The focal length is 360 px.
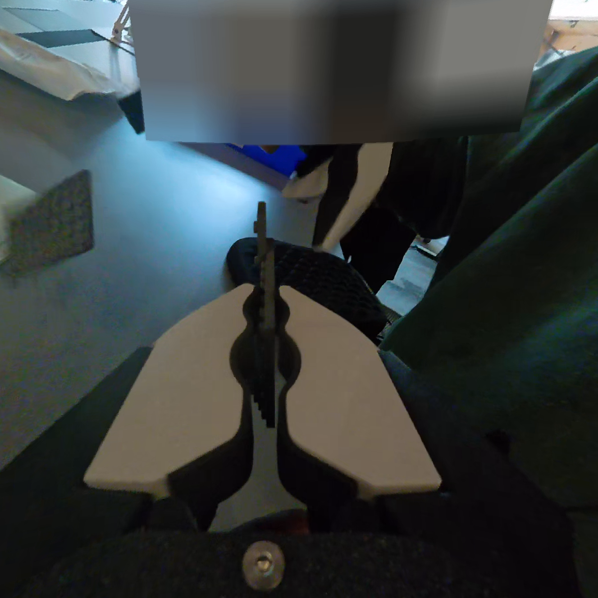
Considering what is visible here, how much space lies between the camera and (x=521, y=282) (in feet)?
0.818

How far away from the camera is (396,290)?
255.9 cm

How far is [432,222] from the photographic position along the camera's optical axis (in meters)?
0.396

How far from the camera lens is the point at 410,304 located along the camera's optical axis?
8.089ft

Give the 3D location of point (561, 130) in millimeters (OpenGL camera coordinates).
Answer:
(196, 126, -297)

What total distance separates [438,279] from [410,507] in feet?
1.028

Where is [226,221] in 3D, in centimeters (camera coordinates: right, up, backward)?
(-8.7, 8.9, -42.6)

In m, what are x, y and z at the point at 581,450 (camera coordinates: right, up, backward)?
(0.131, -0.071, -0.178)

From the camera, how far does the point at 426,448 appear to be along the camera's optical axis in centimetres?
7.1

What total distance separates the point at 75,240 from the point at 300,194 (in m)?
0.148

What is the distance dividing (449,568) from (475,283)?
0.251 metres

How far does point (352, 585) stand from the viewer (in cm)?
4.6

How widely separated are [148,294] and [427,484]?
0.254 meters

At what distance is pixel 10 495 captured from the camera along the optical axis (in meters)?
0.055

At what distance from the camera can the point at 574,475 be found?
0.574 feet

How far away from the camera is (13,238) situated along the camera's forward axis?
209 mm
